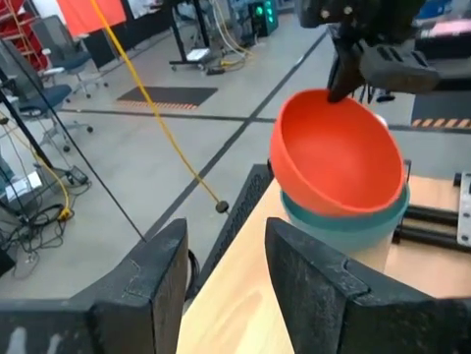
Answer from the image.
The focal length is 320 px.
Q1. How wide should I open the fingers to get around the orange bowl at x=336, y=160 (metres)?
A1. 0.146

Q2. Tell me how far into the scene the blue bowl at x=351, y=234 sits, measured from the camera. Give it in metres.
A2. 0.348

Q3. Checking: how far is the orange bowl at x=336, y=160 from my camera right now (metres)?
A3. 0.380

